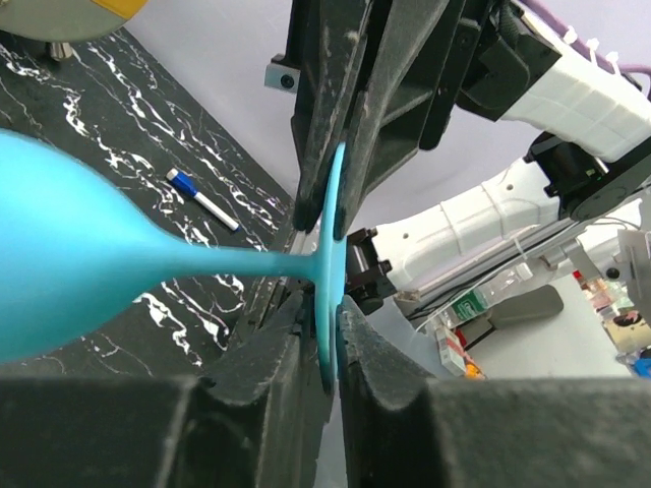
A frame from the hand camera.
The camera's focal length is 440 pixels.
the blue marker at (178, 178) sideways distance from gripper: 0.176 meters left
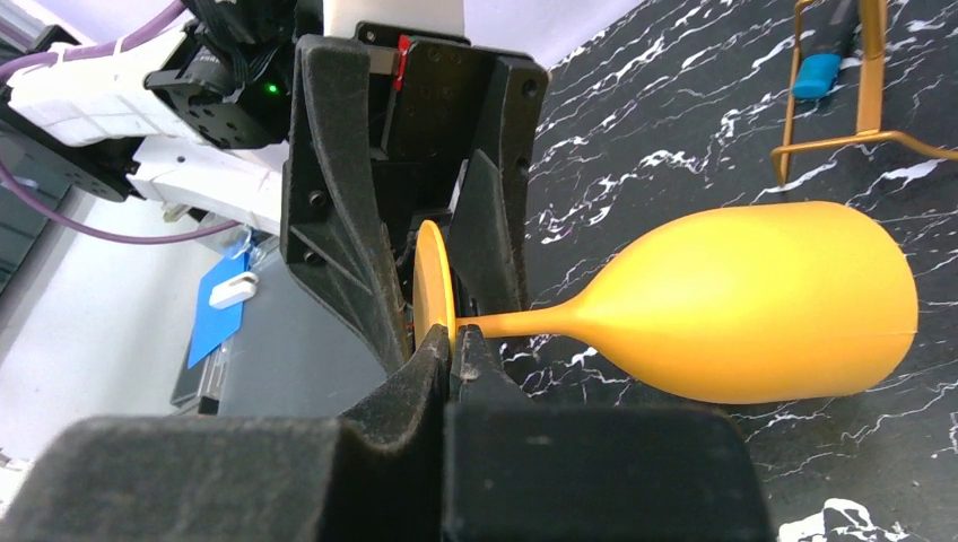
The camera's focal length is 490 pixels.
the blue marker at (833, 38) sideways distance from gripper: 0.303 meters right
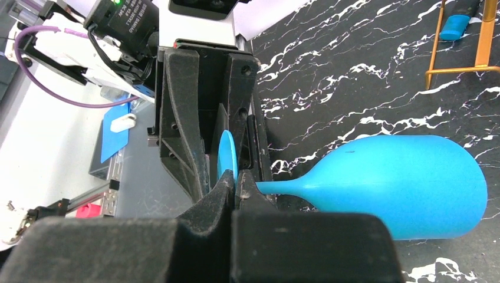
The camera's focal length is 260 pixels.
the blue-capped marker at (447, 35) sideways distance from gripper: 0.301 meters right
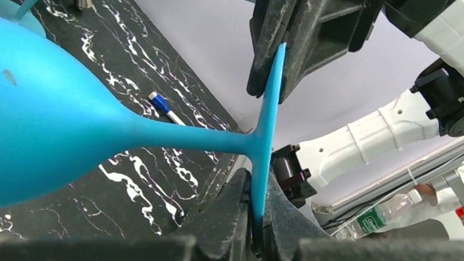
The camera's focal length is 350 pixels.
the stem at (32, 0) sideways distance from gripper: 0.262 meters left
